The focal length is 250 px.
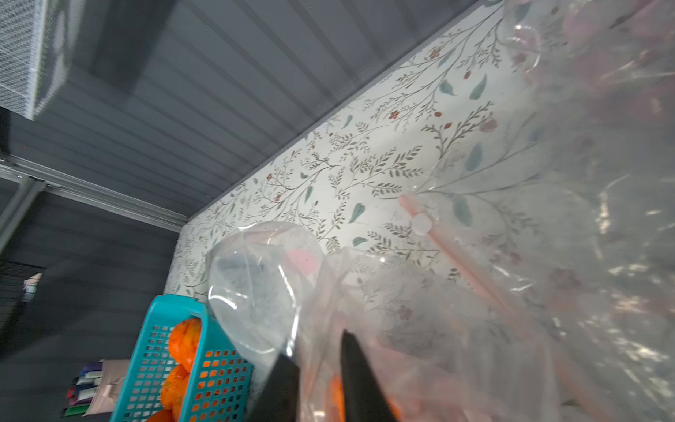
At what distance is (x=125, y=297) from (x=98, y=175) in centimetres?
33.3

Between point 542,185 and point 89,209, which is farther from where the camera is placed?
point 89,209

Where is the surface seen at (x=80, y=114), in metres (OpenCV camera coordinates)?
(-0.546, -0.190, 0.484)

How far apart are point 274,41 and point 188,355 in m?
0.488

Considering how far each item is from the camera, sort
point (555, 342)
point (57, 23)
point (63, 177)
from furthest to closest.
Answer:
point (63, 177), point (57, 23), point (555, 342)

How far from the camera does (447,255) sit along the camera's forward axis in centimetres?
25.3

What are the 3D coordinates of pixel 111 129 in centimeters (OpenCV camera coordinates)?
(-51.0, -17.0, 52.0)

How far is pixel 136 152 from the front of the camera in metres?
0.583

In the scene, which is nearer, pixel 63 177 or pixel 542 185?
pixel 542 185

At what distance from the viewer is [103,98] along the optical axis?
459mm

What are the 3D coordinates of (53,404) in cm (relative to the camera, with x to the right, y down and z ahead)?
(-65.1, 41.6, 52.8)

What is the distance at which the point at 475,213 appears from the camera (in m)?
0.249

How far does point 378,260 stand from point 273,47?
365 mm

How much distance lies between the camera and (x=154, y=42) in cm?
38.5

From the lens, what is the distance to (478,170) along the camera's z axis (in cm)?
26.1

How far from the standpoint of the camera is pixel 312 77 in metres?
0.451

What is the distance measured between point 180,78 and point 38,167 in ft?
1.735

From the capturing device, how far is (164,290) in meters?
0.729

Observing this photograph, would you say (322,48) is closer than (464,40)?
No

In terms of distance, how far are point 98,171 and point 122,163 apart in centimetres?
9.0

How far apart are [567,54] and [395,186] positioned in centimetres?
19.6

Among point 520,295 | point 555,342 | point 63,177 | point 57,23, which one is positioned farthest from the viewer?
point 63,177

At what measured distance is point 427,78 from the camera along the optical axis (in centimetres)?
34.7
